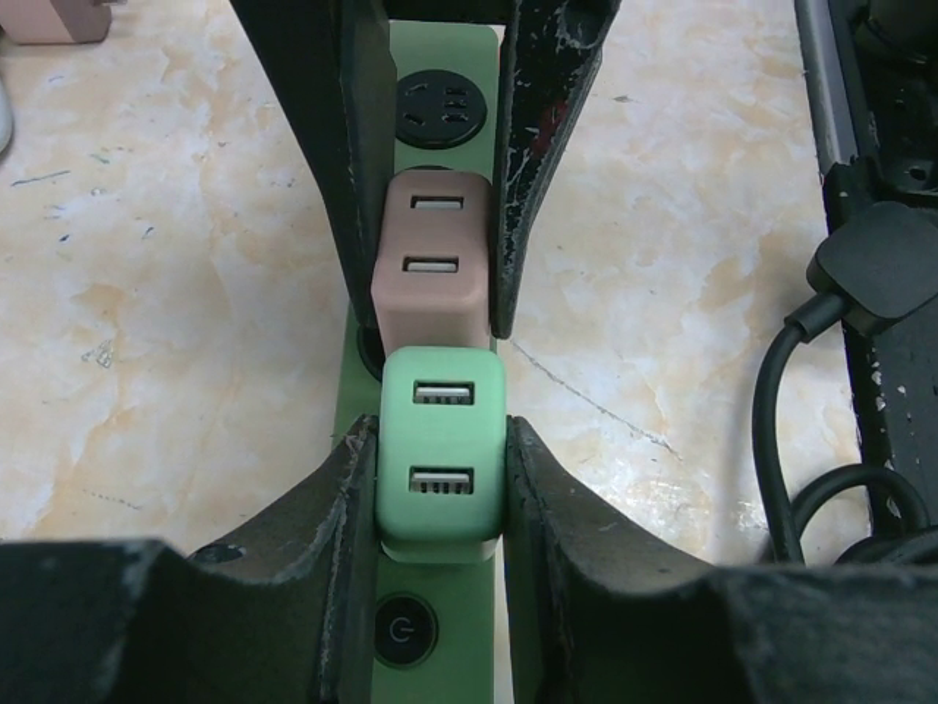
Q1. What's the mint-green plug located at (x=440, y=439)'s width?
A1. 2.5 centimetres.

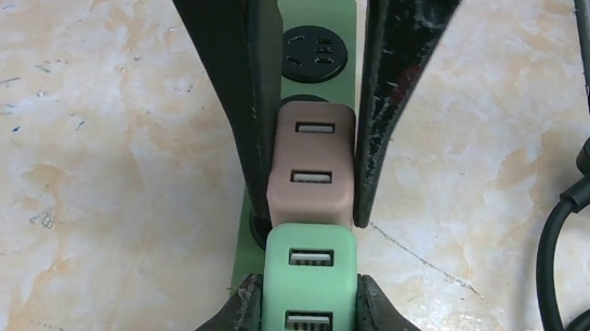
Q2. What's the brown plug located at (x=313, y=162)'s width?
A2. 2.4 centimetres.

